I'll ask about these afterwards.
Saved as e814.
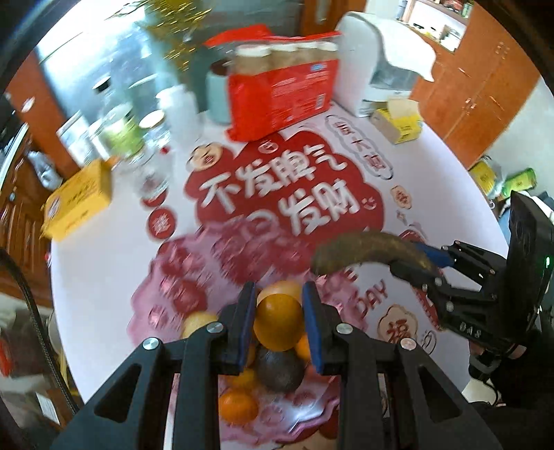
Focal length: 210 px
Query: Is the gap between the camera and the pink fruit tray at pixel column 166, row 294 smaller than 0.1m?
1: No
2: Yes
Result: 1
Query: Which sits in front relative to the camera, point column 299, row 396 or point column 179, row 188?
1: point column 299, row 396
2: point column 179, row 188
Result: 1
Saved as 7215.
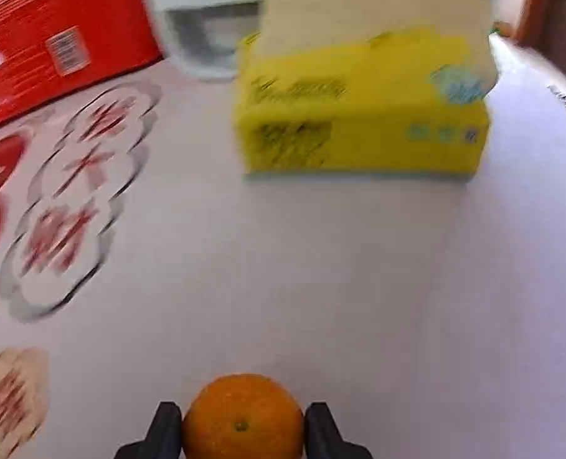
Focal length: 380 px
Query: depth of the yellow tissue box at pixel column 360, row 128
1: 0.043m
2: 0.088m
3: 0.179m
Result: 3
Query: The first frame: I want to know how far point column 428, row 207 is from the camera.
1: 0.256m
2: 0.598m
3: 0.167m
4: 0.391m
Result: 4
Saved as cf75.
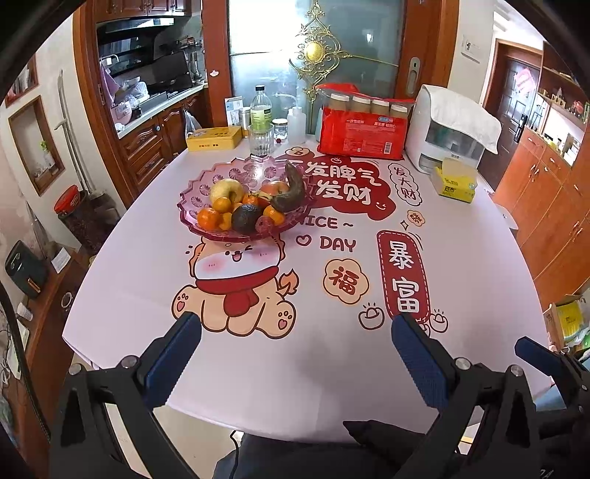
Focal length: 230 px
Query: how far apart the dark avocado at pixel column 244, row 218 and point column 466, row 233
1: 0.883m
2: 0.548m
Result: 2
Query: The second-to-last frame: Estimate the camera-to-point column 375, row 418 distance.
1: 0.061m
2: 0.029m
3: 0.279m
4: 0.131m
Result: 4
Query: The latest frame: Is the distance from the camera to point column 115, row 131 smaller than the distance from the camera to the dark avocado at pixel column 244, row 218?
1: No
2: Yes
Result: 1
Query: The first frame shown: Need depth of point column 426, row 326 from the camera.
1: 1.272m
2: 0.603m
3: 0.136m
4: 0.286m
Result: 4
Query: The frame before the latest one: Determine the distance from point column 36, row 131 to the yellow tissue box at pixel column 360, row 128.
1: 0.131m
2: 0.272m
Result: 2
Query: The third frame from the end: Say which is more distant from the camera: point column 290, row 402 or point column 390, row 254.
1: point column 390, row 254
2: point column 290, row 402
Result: 2
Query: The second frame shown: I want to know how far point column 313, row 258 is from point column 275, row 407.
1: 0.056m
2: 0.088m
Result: 2
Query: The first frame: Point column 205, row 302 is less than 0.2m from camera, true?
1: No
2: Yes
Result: 1
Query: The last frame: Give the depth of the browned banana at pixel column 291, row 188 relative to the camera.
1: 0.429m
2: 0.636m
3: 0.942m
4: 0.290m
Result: 1
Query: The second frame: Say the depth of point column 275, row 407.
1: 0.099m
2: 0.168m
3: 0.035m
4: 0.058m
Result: 1
